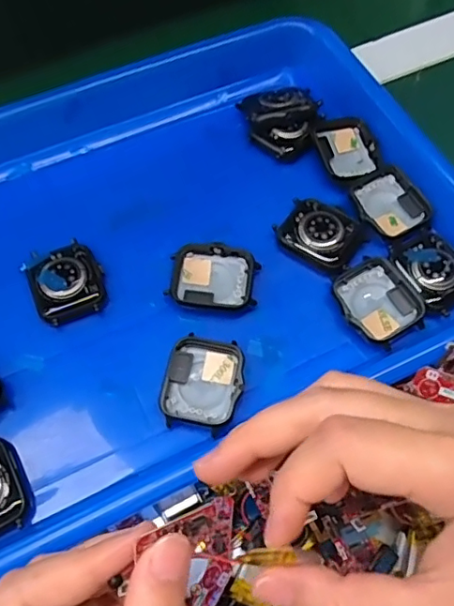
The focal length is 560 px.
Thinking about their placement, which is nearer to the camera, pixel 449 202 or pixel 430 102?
pixel 449 202

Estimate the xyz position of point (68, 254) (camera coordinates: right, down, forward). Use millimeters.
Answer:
(-85, -26, 300)

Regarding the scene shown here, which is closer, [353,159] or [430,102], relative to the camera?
[353,159]

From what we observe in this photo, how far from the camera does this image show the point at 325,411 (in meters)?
0.182

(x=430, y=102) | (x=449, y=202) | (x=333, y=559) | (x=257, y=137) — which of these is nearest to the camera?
(x=333, y=559)

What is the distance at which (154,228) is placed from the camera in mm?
328

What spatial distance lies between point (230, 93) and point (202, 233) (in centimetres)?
12.1

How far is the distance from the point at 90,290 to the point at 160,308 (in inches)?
1.49

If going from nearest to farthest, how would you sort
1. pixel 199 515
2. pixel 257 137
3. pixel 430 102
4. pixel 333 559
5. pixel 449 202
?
1. pixel 199 515
2. pixel 333 559
3. pixel 449 202
4. pixel 257 137
5. pixel 430 102

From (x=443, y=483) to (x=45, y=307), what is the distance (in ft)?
0.690

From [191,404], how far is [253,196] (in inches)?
5.24

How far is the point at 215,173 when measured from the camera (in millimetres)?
346

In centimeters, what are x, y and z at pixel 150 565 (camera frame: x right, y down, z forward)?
(-2.2, 7.5, 15.9)

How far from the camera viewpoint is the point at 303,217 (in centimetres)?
31.1

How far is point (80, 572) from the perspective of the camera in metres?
0.156

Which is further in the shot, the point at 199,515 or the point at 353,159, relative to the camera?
the point at 353,159

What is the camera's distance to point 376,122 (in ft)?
1.132

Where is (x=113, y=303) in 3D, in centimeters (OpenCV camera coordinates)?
(-6.1, 0.0, 30.0)

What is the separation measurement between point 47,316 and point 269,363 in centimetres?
11.6

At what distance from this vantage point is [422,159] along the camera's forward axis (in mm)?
324

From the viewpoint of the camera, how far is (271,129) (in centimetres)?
34.2

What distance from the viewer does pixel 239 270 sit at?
11.95 inches

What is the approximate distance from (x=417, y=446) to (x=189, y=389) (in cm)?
13.8
